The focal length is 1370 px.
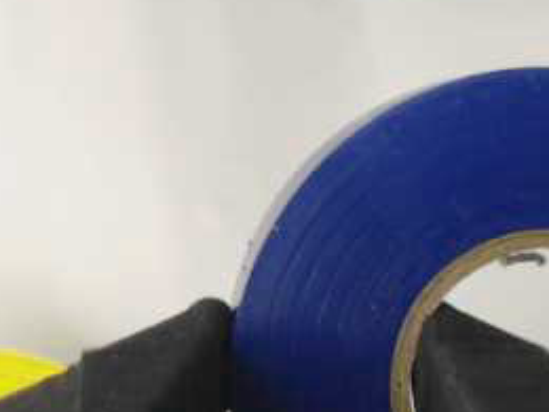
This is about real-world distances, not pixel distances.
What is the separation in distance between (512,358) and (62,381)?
4.1cm

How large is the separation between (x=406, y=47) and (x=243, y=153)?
0.041m

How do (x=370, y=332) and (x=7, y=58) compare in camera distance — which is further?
(x=7, y=58)

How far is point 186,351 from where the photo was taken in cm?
13.0

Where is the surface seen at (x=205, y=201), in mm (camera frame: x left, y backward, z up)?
(13, -259, 1)

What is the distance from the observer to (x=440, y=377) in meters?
0.130

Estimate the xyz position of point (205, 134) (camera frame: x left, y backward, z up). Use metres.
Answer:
(0.013, -0.263, 0.014)

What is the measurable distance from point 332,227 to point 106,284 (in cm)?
11.5

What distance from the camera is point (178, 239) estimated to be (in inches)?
10.07

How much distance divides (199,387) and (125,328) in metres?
0.118

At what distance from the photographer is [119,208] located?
0.838 ft

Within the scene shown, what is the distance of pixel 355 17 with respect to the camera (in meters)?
0.276

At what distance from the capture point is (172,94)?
0.866 ft

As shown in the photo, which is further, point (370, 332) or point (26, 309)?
point (26, 309)

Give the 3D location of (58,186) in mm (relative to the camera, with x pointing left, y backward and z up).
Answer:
(40, -254, 3)

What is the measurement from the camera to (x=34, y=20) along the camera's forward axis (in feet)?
0.863

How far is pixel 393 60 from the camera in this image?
0.901ft

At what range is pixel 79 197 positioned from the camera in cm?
25.5

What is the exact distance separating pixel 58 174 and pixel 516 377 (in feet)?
0.492

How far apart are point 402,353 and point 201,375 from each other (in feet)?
0.075
